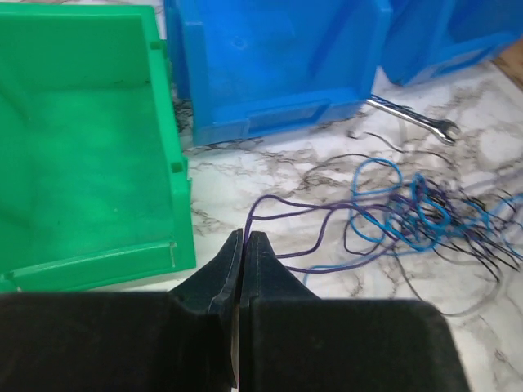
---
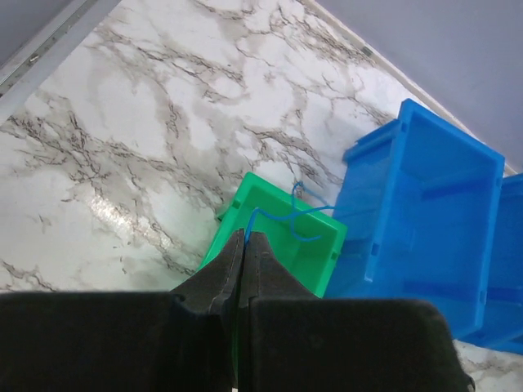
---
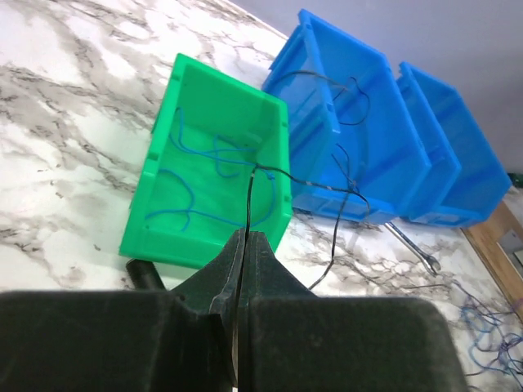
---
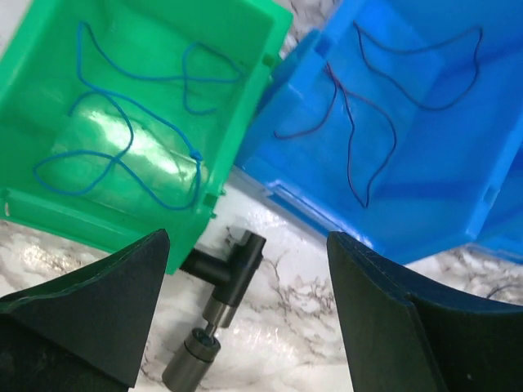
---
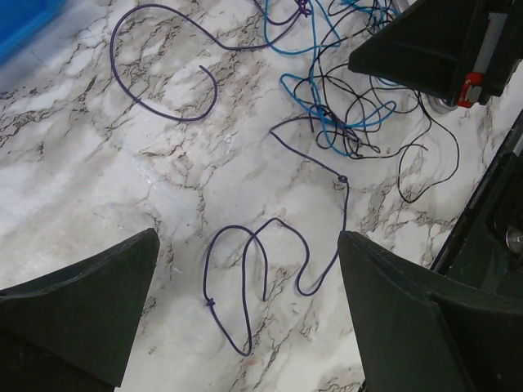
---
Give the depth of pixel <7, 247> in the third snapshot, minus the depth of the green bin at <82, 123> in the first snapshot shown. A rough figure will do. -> -0.04 m.
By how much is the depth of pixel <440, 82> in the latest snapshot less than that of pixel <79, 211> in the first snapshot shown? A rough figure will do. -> 0.04 m.
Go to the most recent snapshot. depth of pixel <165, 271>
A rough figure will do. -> Approximately 0.21 m.
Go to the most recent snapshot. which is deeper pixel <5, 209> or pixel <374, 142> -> Pixel <374, 142>.
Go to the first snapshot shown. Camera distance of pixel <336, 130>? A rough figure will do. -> Approximately 0.32 m.
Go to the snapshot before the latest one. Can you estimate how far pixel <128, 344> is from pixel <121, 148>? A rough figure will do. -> Approximately 0.17 m.
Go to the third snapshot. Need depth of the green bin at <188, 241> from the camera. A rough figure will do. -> Approximately 0.25 m.
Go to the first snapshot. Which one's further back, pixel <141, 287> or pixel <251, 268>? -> Pixel <141, 287>.
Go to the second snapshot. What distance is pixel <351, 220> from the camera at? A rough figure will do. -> Approximately 0.35 m.
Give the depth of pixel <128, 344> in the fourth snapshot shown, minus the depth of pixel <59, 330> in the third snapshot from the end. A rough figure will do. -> 0.07 m.
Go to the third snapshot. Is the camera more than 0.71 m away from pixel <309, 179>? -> No.
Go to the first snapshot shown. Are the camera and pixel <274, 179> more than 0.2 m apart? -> Yes.
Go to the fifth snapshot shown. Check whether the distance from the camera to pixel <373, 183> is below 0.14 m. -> No.
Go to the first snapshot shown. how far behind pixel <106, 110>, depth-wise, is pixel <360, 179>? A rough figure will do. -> Approximately 0.04 m.
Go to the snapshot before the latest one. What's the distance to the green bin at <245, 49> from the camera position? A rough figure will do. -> Approximately 0.23 m.
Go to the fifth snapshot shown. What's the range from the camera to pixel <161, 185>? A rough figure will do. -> Approximately 0.22 m.
